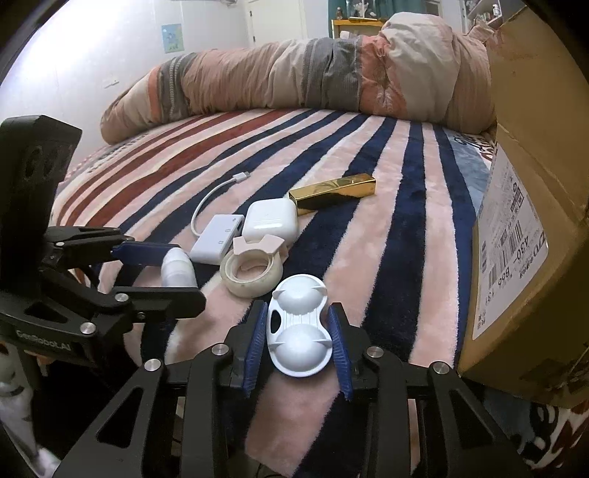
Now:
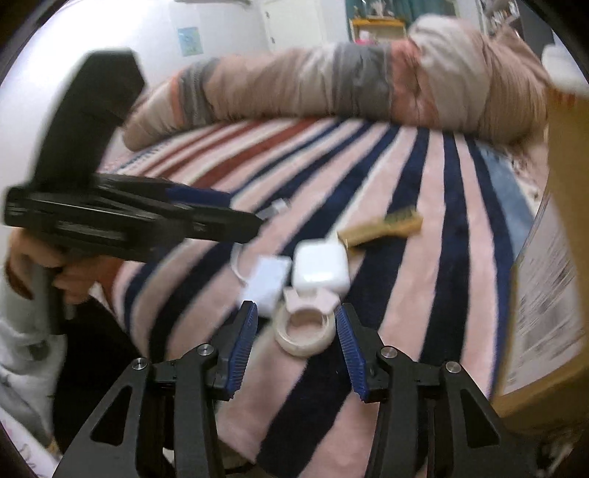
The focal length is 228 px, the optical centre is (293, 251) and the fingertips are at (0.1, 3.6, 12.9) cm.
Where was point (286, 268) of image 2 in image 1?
[237, 222]
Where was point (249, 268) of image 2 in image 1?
[204, 225]
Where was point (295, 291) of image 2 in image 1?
[243, 239]
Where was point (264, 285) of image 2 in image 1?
[216, 237]
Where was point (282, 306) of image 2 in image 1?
[230, 252]
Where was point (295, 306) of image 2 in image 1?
[242, 250]
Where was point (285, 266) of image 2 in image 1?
[236, 221]
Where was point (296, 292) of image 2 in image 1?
[244, 240]
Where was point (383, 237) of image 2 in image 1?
[334, 196]
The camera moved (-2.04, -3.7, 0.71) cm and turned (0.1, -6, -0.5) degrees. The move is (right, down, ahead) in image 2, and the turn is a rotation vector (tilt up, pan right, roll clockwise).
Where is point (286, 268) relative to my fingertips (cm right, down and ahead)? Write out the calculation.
Match in image 1: (237, 222)
Lens distortion: small
Without the rotation = (237, 222) rotated by (-0.1, 6, 0.5) degrees = (262, 223)
Parallax in y = 223 - 268 = -45 px
Pixels from centre = 223 - 251 = -28 px
Depth = (focal length * move down - pixels from centre * move ahead) / parallax = (228 * (-3.7) - (-28) * 0.71) / (-45) = (-843.6 - (-19.88)) / (-45) = -823.72 / (-45) = 18.3 cm
Right of the camera = (x - centre x) * depth / focal length = (286 - 293) * 18.3 / 228 = -0.6 cm
Down from the camera = (y - centre y) * depth / focal length = (268 - 251) * 18.3 / 228 = 1.4 cm
From the fingertips = (right, down, depth) - fingertips = (-0.6, 1.4, 18.3) - (0.1, 3.6, 12.9) = (-0.7, -2.2, 5.4) cm
Between the fingers? no
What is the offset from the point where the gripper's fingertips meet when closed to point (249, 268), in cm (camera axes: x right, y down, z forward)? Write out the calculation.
Match in image 1: (204, 225)
Lens distortion: small
Without the rotation = (204, 225) rotated by (-0.1, 6, 0.5) degrees = (231, 226)
Parallax in y = 226 - 268 = -42 px
Pixels from centre = 226 - 251 = -25 px
Depth = (focal length * move down - pixels from centre * move ahead) / parallax = (228 * (-3.7) - (-25) * 0.71) / (-42) = (-843.6 - (-17.75)) / (-42) = -825.85 / (-42) = 19.7 cm
Right of the camera = (x - centre x) * depth / focal length = (249 - 293) * 19.7 / 228 = -3.8 cm
Down from the camera = (y - centre y) * depth / focal length = (268 - 251) * 19.7 / 228 = 1.5 cm
From the fingertips = (right, down, depth) - fingertips = (-3.8, 1.5, 19.7) - (0.1, 3.6, 12.9) = (-3.9, -2.1, 6.8) cm
Between the fingers? no
